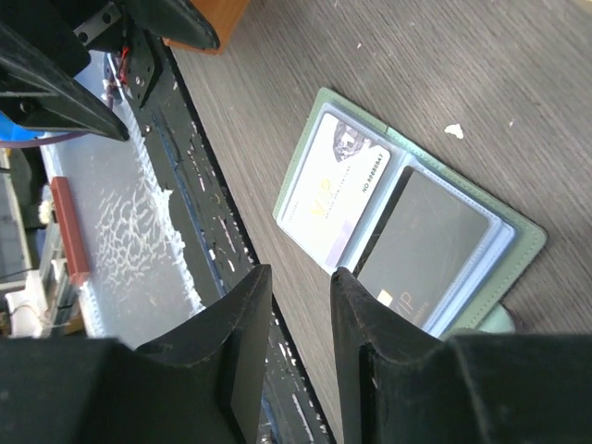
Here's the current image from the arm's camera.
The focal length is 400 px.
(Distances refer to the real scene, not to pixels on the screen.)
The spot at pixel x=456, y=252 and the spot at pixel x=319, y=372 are 15.0 centimeters apart.
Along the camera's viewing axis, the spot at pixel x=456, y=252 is 19.4 centimeters out.
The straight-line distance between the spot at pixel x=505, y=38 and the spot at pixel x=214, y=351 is 18.5 centimeters.
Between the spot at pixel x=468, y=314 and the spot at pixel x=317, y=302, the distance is 11.6 centimeters.
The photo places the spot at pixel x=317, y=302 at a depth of 28.7 centimeters.
